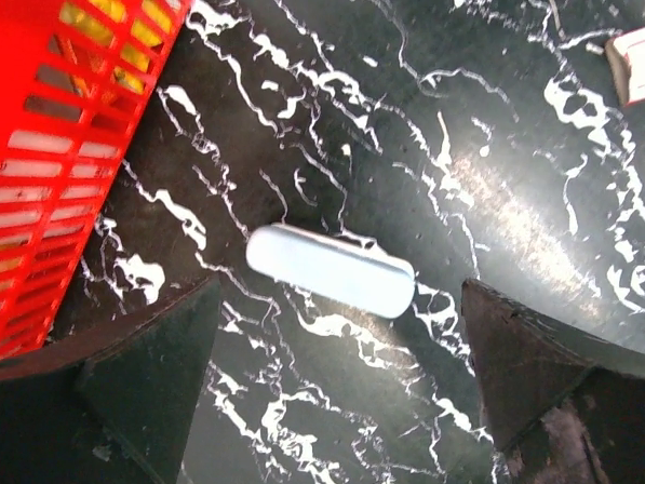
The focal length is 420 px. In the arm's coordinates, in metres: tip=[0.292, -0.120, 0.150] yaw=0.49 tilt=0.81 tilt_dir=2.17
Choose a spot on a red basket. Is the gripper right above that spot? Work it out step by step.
Red basket: pixel (86, 38)
Where the gripper would land: (358, 253)
Offset right in the picture ≈ -0.132 m
Offset up in the picture ≈ 0.108 m
Picture right, in the arm's axes = (cos(yaw), sin(yaw)) = (cos(0.49), sin(0.49)) = (0.882, 0.471)
Picture up, in the arm's axes = (-sin(yaw), cos(yaw)) = (-0.471, 0.882)
Move = offset right × picture right + offset up × picture up = -0.132 × (0.882, 0.471) + 0.108 × (-0.471, 0.882) = (-0.167, 0.033) m
Goal = tip + move = (0.292, -0.120) + (-0.167, 0.033) = (0.125, -0.087) m
Distance to move = √((-0.167)² + 0.033²) = 0.170 m
Lined up (within 0.02 m)? 0.170 ≥ 0.02, so no
